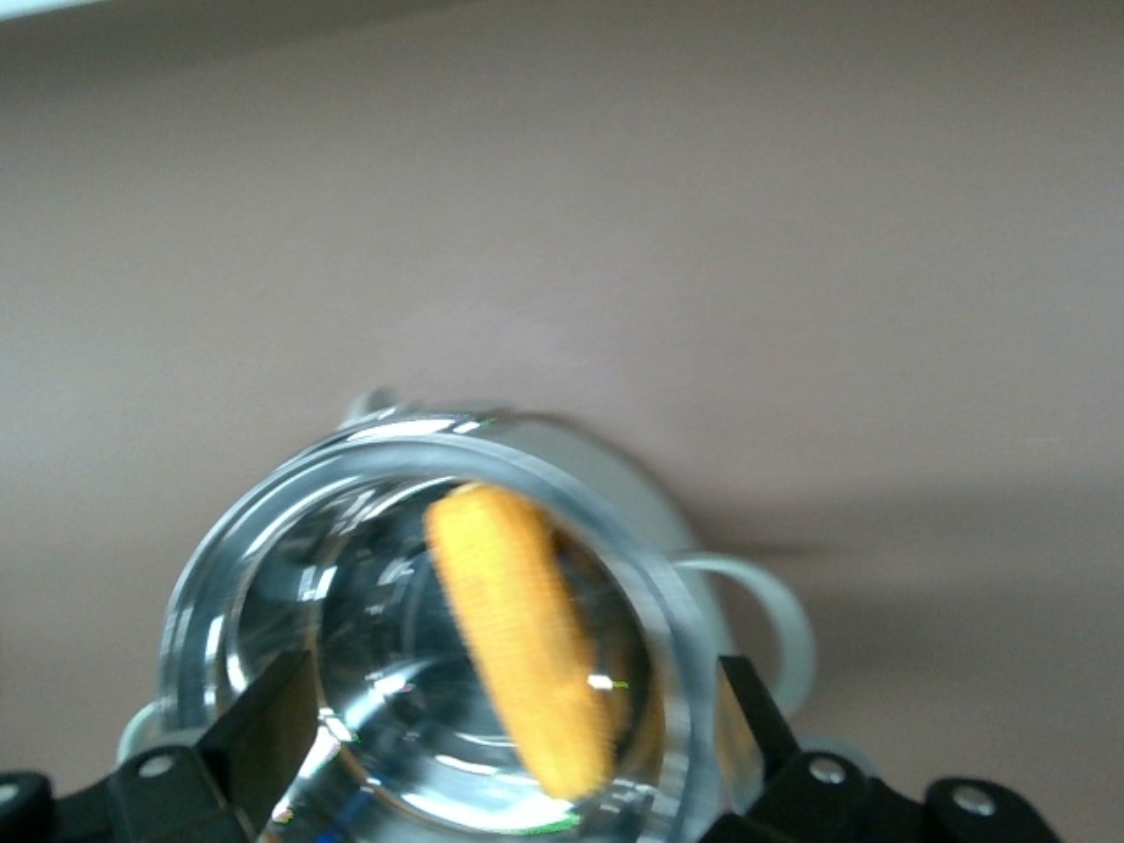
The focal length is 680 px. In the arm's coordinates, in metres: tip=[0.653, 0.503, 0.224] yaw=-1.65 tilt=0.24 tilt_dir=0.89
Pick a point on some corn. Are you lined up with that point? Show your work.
Corn: pixel (510, 598)
Where the gripper would land: (623, 536)
Error right in the picture ≈ -0.037 m
Error up in the picture ≈ -0.012 m
Picture right, in the arm's axes = (cos(yaw), sin(yaw)) = (cos(-1.65), sin(-1.65)) = (-0.079, -0.997)
Picture up, in the arm's axes = (-sin(yaw), cos(yaw)) = (0.997, -0.079)
Move = error right × picture right + error up × picture up = -0.037 × (-0.079, -0.997) + (-0.012) × (0.997, -0.079) = (-0.009, 0.038) m
New position = tip + move = (0.653, 0.503) + (-0.009, 0.038) = (0.644, 0.541) m
Distance to move = √((-0.009)² + 0.038²) = 0.039 m
Lined up (within 0.02 m)? 0.039 ≥ 0.02, so no
